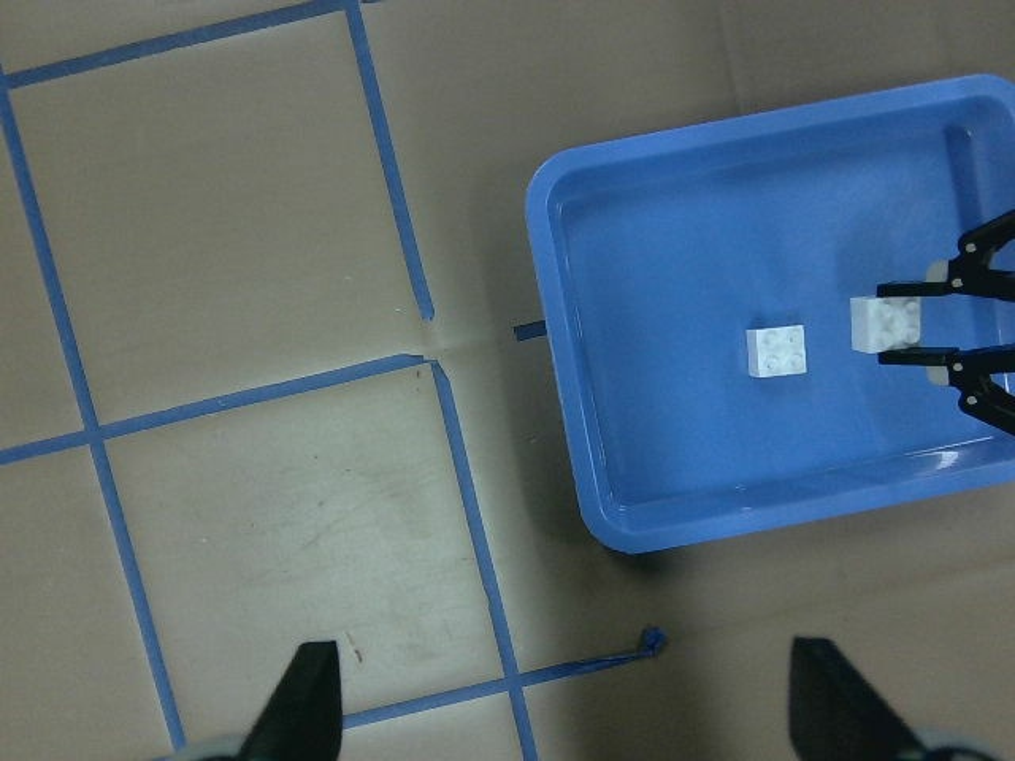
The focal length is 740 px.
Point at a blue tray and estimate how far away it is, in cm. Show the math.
Pixel: (682, 238)
Edges: (763, 115), (837, 514)
Apparent size = √((837 - 763)² + (514 - 115)²) = 406 px
Actual size ≈ 26.3 cm
Depth = focal length · actual size / apparent size = 740 · 26.3 / 406 = 47.9 cm
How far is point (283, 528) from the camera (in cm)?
50.9
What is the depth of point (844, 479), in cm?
50.0
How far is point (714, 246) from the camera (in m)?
0.499
